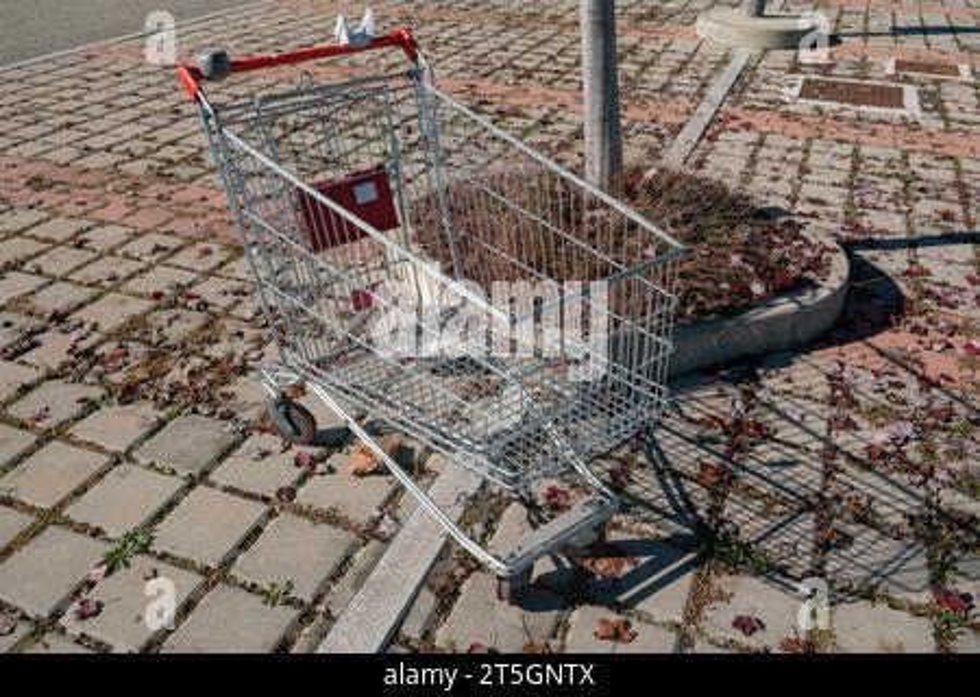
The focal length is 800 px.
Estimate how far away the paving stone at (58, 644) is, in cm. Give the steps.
Edge pixels: (23, 651), (93, 651)
True span ≈ 29.7 cm
Span in pixels = 93 − 23 = 70 px
Depth = focal length × true span / span in pixels = 800 × 29.7 / 70 = 339.4 cm
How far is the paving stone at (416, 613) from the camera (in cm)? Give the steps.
Edge pixels: (431, 590), (403, 638)
True span ≈ 23.9 cm
Span in pixels = √((431 − 403)² + (638 − 590)²) = 56 px
Depth = focal length × true span / span in pixels = 800 × 23.9 / 56 = 341.4 cm
